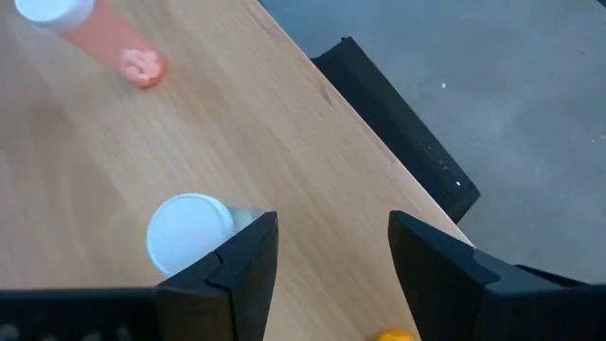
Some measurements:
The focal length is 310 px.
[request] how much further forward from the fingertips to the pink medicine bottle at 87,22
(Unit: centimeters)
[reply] ~3.2 centimeters.
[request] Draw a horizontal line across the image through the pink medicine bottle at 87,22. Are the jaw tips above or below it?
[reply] Below.
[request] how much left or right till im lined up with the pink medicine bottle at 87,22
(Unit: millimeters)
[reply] 96 millimeters left.
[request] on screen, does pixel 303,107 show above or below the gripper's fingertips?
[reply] Above.
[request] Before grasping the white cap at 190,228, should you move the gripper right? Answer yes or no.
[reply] No.
